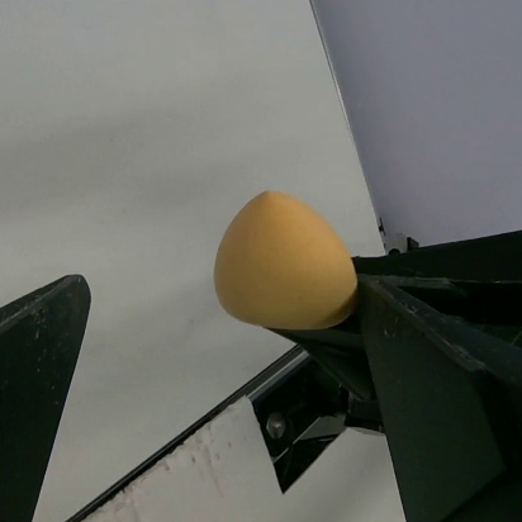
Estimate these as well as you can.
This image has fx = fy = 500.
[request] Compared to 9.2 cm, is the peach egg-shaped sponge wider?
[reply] Nope.
